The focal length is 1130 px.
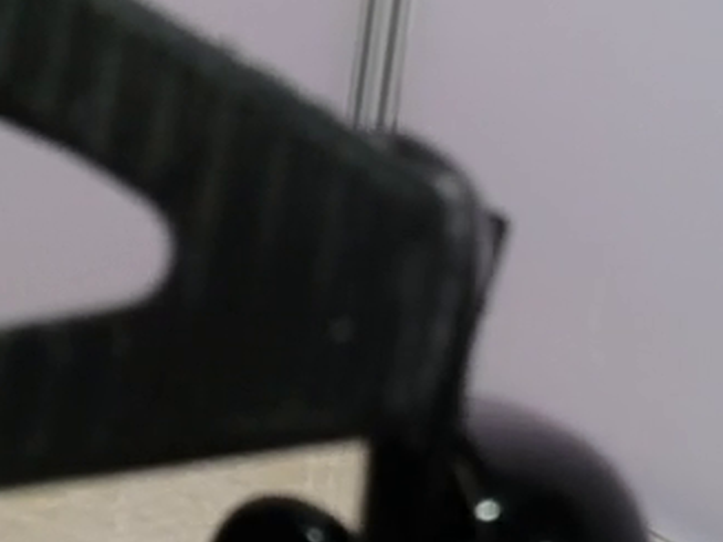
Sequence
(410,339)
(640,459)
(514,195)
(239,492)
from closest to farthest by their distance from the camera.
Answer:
(410,339) < (239,492) < (640,459) < (514,195)

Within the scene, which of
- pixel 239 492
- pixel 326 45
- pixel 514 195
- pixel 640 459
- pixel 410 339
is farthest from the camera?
pixel 326 45

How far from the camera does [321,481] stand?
2.428 feet

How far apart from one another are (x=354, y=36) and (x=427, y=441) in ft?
2.957

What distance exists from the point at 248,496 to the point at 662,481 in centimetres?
28.6

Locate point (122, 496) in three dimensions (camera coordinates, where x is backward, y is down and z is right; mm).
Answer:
(-678, 139, -147)

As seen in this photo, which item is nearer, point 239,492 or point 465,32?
point 239,492

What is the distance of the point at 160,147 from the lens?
0.061 m

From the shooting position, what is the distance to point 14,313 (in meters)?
0.804

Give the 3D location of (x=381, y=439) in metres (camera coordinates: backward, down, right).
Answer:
(-0.061, 0.009, 0.001)

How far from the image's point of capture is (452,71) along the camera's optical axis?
897 mm

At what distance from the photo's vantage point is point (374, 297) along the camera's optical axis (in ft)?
0.197

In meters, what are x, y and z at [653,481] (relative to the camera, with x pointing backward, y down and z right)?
(-0.772, 0.146, 0.204)

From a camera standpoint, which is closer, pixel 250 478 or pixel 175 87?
pixel 175 87

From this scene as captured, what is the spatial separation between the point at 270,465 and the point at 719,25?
0.414 meters

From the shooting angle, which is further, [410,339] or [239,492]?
[239,492]

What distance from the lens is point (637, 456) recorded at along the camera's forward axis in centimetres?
78.1

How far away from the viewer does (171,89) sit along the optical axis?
60 millimetres

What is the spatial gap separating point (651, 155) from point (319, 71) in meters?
0.300

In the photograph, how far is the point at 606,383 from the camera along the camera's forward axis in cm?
79.9

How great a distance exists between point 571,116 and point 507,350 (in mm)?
188

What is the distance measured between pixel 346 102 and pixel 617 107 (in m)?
0.263

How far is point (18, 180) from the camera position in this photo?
777 millimetres
